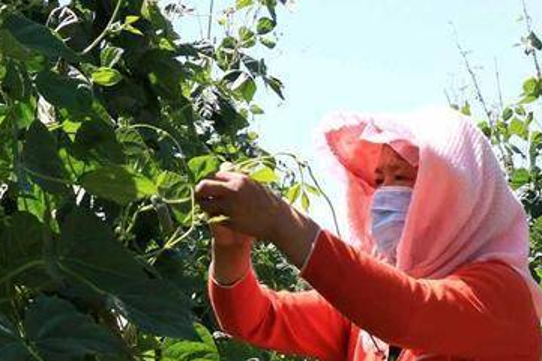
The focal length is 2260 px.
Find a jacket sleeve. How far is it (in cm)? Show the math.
Pixel: (428, 304)
Opposite edges: (302, 271), (539, 331)
Size in pixels = sqrt((539 - 302)^2 + (331 - 271)^2) = 244 px
True size: about 38.3 cm
Distance from the camera = focal length * true size / size in pixels = 2260 * 38.3 / 244 = 354.7 cm
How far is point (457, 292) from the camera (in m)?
3.590
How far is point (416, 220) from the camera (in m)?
3.747
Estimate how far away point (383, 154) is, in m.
3.874
